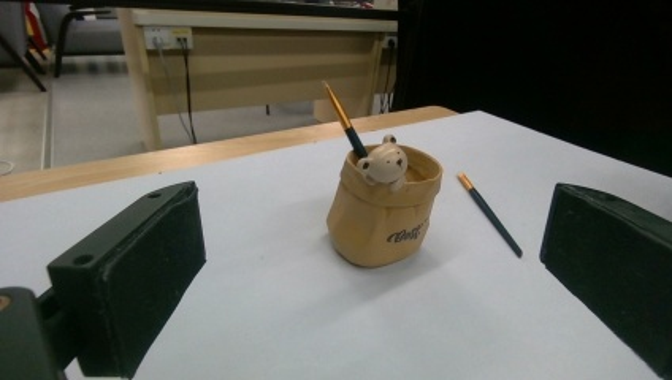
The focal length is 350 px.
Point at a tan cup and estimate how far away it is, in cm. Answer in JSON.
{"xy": [376, 217], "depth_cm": 24.9}
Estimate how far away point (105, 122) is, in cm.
219.1
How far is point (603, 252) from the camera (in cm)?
7.5
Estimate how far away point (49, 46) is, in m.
3.182
